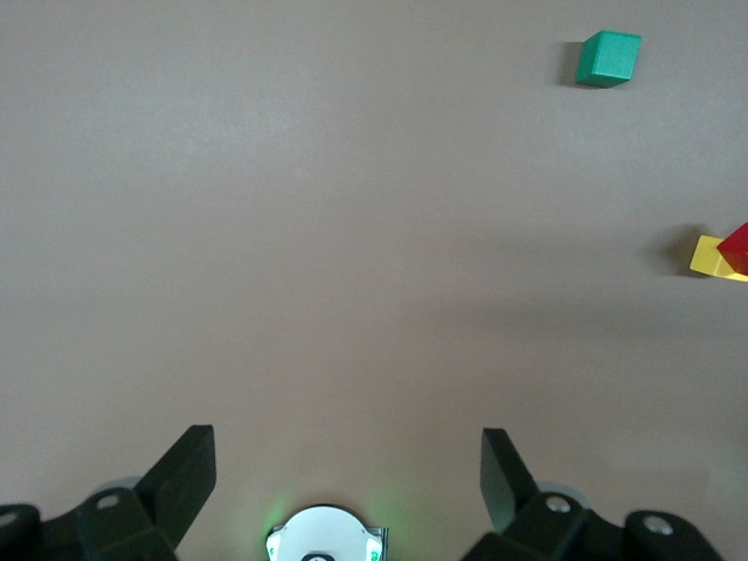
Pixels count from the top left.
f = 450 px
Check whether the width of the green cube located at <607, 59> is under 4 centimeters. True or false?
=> False.
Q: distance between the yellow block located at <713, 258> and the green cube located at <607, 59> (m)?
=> Roughly 0.303 meters.
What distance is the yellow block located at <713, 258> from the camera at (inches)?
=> The depth is 23.8 inches.
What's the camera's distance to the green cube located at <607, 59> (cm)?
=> The depth is 53.8 centimeters.
